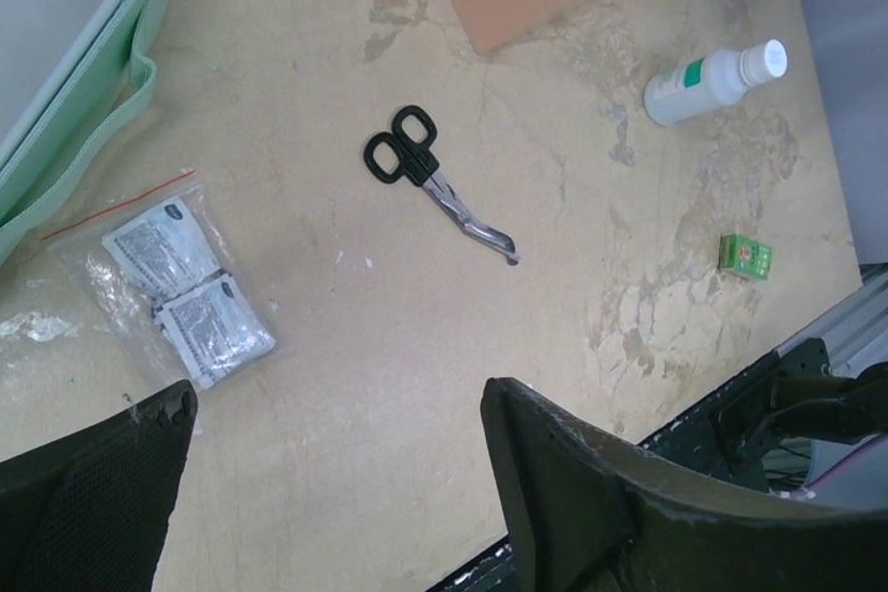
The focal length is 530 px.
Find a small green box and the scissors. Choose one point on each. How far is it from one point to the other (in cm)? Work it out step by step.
Small green box: pixel (744, 253), depth: about 51.2 cm
Scissors: pixel (417, 163), depth: about 37.3 cm
Gap across the image: about 33.4 cm
Depth gap = 51.2 - 37.3 = 13.9 cm
Total distance = sqrt(gap across the image^2 + depth gap^2) = sqrt(33.4^2 + 13.9^2) = 36.2 cm
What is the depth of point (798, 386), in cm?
50.4
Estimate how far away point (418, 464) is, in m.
0.371
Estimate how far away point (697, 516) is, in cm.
6.2
